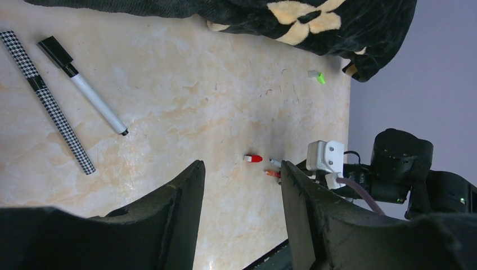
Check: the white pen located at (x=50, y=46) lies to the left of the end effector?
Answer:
Yes.
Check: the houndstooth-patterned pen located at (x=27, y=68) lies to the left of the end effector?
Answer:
Yes.
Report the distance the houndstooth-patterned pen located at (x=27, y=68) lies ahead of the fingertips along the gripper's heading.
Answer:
Estimated 8.1 centimeters.
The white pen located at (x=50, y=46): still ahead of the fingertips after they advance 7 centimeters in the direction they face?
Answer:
Yes.
